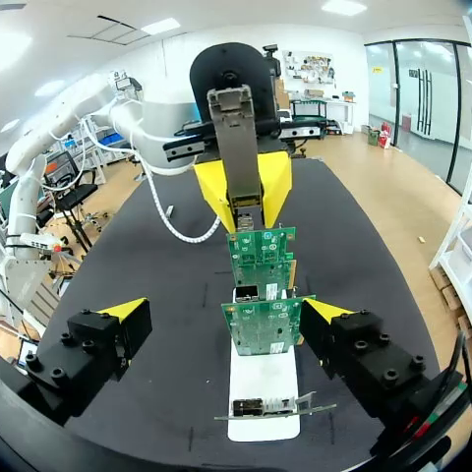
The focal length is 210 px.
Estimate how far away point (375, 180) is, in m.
1.933
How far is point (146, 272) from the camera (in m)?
0.366
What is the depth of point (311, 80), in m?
2.884
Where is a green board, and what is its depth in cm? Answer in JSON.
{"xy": [262, 261], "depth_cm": 21.2}
